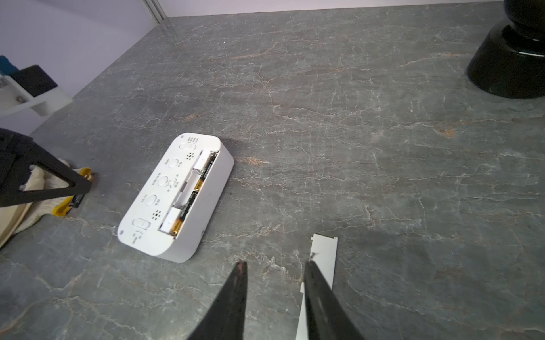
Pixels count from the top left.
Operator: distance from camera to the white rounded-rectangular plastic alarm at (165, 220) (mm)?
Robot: 197 mm
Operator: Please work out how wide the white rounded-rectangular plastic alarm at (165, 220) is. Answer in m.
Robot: 0.084 m
